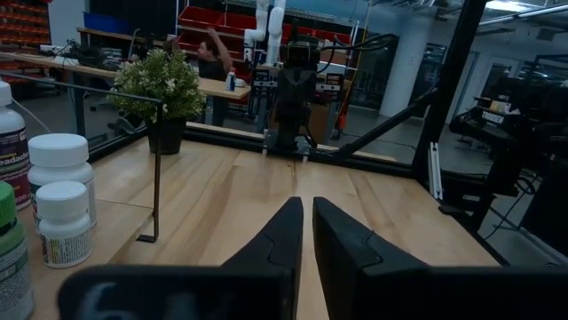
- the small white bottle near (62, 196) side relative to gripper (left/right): left
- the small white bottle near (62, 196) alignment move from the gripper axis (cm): 18.9 to the left, then 4.8 down
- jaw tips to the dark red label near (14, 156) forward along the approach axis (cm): 17.3
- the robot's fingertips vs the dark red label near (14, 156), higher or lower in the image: lower
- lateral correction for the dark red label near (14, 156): left
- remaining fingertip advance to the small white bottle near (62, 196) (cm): 10.8
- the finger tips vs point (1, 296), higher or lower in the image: higher
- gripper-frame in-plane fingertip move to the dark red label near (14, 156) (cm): 28.2 to the left, then 3.6 down
